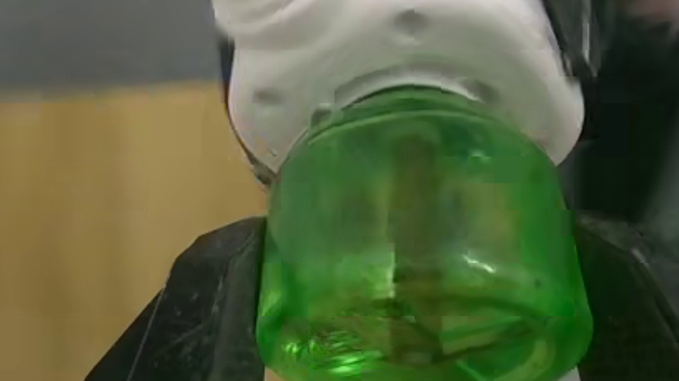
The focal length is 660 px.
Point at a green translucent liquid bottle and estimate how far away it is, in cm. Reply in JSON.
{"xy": [421, 283], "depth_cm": 7.1}
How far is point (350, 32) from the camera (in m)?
0.088
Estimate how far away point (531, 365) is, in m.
0.081
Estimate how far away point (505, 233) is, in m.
0.074
